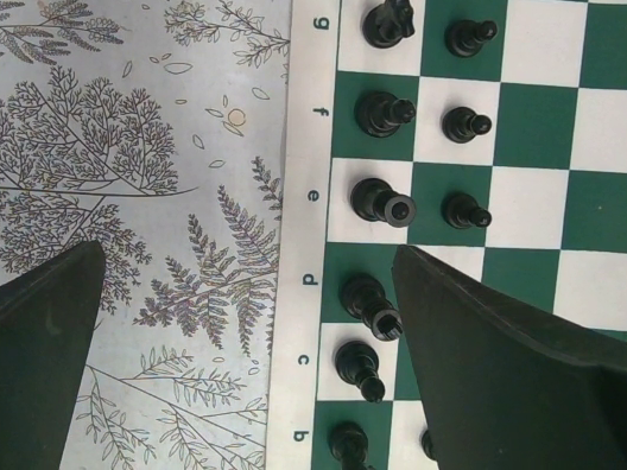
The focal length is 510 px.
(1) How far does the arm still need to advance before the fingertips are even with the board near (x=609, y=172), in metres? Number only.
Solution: 0.073
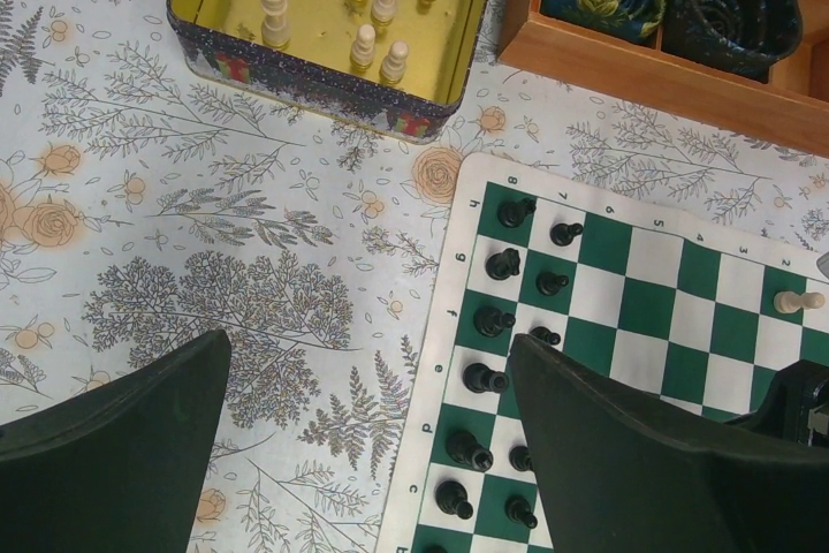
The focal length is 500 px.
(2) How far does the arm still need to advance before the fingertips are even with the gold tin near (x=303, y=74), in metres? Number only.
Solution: 0.185
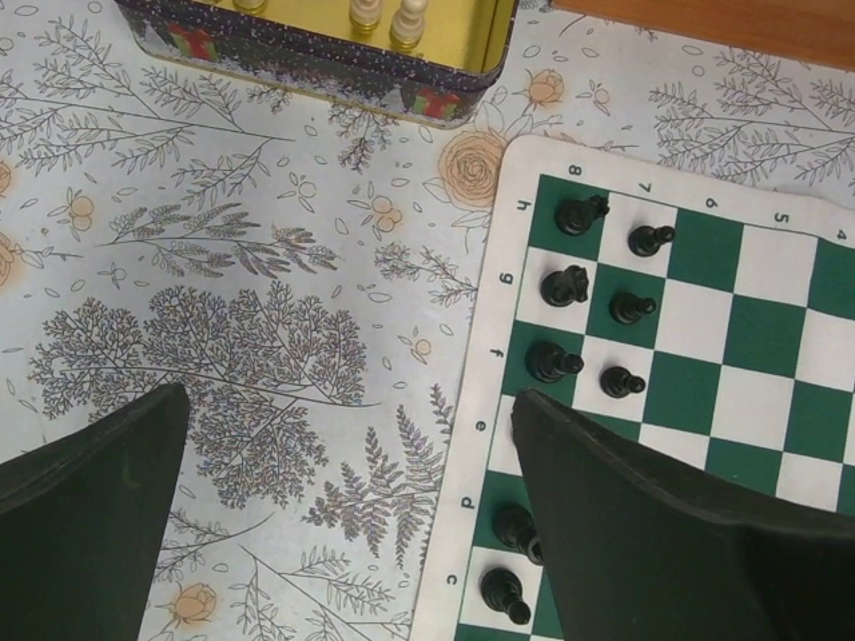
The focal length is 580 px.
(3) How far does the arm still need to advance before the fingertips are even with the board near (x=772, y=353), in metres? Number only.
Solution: 0.095
